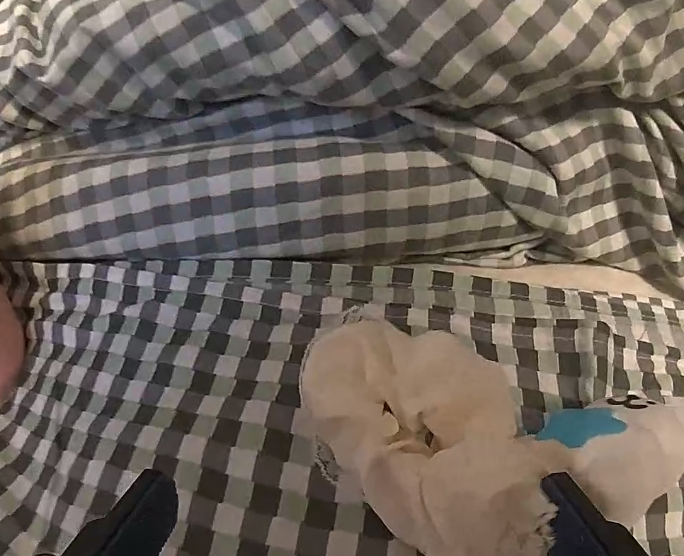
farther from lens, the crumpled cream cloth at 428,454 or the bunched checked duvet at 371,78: the bunched checked duvet
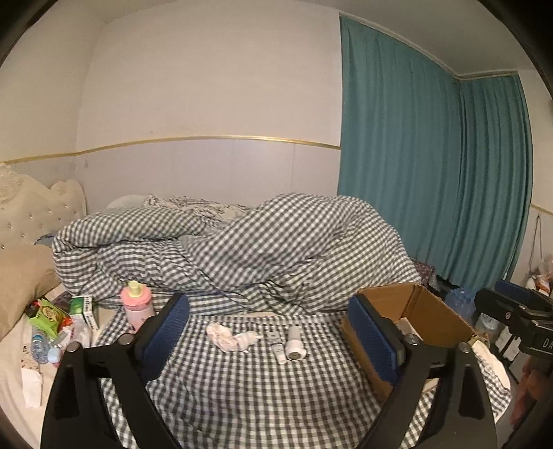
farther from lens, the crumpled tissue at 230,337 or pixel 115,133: pixel 115,133
